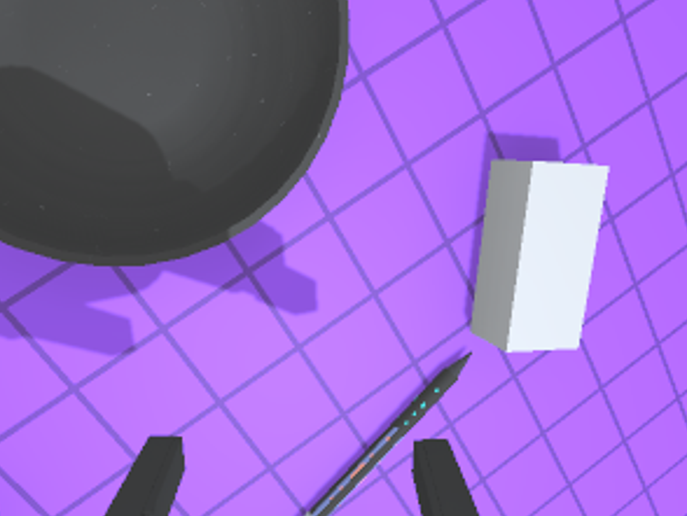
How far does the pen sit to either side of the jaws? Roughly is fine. 3 cm to the right
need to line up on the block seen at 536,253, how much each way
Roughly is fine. 9 cm to the right, 4 cm up
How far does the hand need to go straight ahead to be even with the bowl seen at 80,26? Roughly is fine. around 5 cm
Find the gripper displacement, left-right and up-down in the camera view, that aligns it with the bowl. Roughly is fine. 7 cm to the left, 12 cm up
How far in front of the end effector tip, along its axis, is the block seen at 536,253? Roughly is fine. around 7 cm
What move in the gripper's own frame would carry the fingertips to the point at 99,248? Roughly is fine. 6 cm to the left, 6 cm up, 2 cm forward
